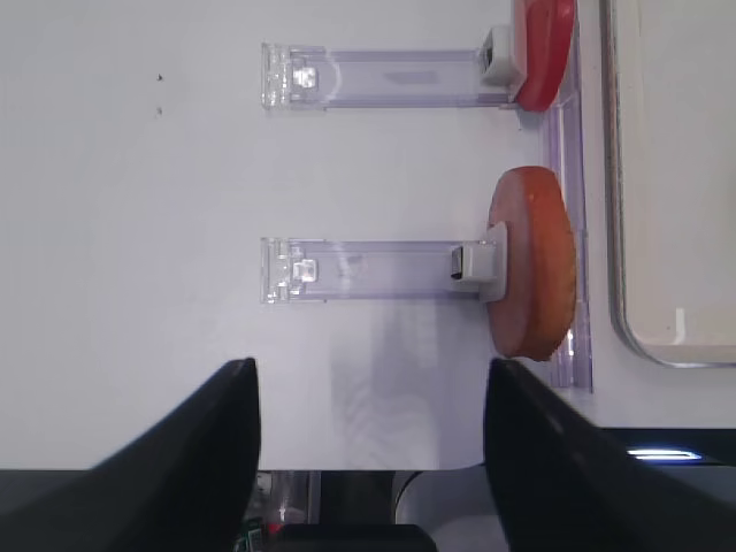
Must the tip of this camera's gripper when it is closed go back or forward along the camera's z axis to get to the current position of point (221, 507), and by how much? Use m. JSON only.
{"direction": "back", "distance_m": 0.027}

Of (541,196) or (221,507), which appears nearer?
(221,507)

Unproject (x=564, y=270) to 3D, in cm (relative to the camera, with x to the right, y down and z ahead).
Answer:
(8.0, 0.8, 23.1)

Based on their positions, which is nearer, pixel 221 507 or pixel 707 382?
pixel 221 507

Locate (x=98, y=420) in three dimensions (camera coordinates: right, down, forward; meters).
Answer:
(-0.152, 0.095, 0.318)

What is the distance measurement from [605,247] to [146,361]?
27.1 cm

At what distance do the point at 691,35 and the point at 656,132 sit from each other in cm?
6.4

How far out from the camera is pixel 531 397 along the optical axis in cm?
9.7

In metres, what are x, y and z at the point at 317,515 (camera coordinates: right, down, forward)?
(-0.029, 0.151, 0.325)

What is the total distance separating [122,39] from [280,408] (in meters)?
0.237

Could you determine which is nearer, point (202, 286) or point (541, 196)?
point (541, 196)

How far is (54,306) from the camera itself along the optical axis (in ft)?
1.065

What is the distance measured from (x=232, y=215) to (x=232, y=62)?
3.63 inches

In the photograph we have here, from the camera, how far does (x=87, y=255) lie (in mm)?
328

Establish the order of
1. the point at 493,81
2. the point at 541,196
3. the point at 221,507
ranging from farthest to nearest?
the point at 493,81
the point at 541,196
the point at 221,507

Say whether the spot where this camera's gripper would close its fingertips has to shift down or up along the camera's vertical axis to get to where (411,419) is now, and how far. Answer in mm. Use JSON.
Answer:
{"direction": "down", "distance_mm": 67}

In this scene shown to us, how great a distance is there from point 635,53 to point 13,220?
1.244 ft

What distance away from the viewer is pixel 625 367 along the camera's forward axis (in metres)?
0.324

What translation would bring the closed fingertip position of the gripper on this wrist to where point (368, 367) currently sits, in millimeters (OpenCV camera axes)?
(-1, 39, 202)

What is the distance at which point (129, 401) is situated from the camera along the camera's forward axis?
319mm

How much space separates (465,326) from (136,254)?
0.195m

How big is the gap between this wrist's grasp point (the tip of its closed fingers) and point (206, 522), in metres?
0.045

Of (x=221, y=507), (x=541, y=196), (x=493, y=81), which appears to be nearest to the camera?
(x=221, y=507)

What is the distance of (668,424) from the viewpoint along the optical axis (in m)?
0.322

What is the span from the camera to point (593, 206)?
0.330 meters

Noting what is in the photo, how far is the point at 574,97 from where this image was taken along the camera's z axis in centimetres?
33.6

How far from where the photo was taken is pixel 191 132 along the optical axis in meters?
0.335
